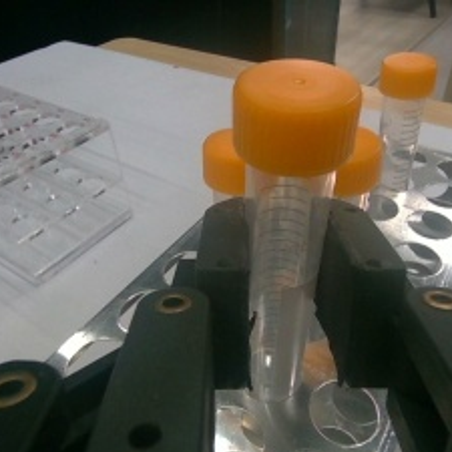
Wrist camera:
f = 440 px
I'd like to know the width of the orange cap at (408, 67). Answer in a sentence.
The width across the orange cap at (408, 67) works out to 1.9 cm.
